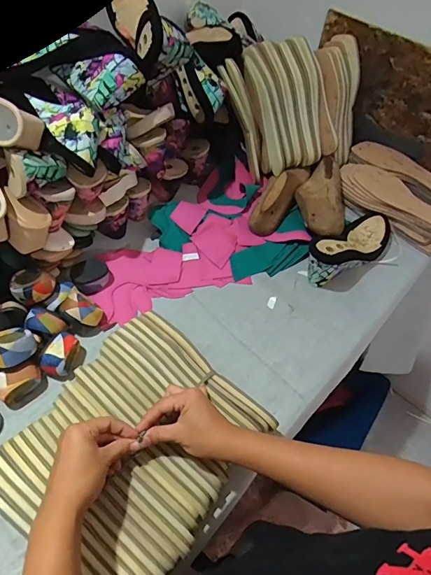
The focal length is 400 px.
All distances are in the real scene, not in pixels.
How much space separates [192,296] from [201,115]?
33.5 cm

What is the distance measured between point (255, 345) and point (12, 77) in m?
0.560

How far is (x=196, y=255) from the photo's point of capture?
72.8cm

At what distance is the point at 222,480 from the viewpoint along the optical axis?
488 mm

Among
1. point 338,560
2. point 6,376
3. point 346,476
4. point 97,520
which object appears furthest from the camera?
point 6,376

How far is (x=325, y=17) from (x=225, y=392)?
0.763m

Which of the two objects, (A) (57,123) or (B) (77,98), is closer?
(A) (57,123)

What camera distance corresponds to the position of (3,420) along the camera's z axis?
1.853 feet

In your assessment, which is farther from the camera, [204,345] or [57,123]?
[204,345]

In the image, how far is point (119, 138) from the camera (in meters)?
0.616

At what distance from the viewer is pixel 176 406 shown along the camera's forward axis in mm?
455

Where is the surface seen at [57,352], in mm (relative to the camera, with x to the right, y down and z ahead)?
(-227, 94, 573)

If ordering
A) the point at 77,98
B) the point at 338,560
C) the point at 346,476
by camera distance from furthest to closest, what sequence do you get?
1. the point at 77,98
2. the point at 346,476
3. the point at 338,560

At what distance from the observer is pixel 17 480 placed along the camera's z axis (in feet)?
1.433

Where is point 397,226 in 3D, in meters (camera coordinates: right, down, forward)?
(0.356, -0.120, 0.785)

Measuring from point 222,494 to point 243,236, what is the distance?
1.465 feet

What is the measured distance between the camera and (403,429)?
1.334 meters

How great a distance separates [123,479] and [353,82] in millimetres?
815

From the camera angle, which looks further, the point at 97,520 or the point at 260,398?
the point at 260,398

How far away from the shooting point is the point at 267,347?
0.652 metres

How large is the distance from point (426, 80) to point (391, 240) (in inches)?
11.67

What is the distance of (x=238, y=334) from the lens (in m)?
0.664

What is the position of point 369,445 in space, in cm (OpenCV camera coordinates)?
(50.2, 51.5, 130.3)
